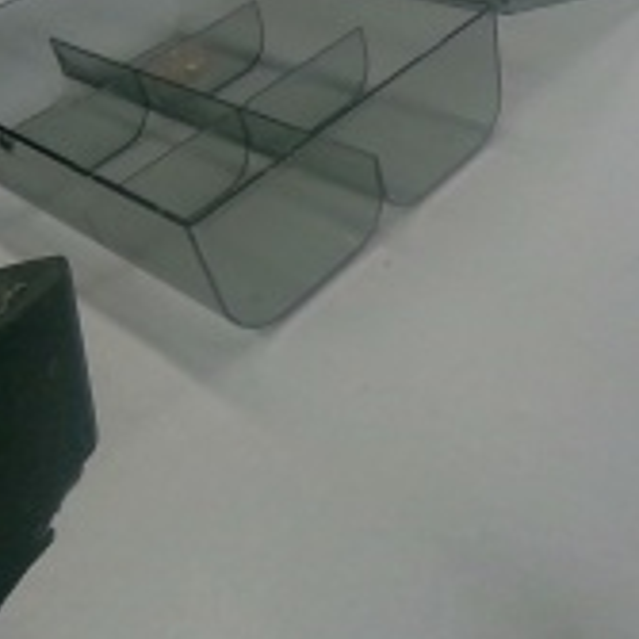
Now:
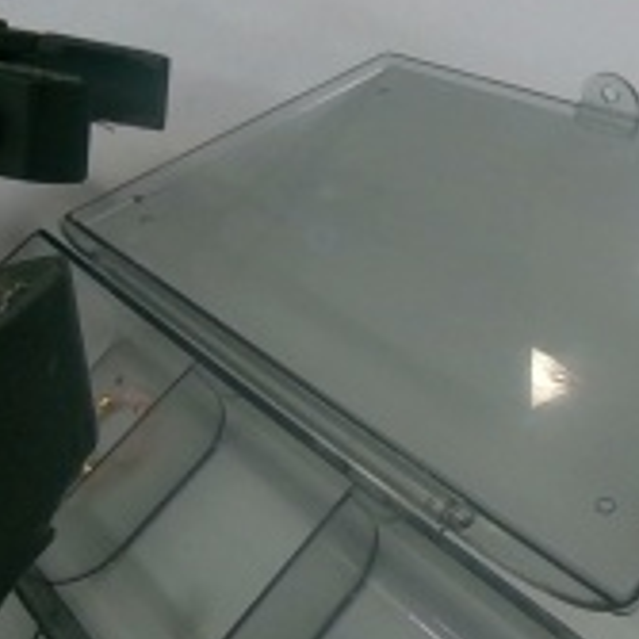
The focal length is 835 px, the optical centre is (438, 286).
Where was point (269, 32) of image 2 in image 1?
out of view
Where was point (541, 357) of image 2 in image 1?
hidden
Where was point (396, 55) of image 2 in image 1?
out of view
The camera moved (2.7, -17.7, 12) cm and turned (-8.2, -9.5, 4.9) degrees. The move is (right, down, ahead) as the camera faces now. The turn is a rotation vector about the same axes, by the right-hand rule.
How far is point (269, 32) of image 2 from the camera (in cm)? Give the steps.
In image 1: out of view, so can't triangulate
Depth ≈ 33.7 cm
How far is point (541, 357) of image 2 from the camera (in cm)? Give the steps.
In image 1: hidden, so can't triangulate
Depth ≈ 20.0 cm
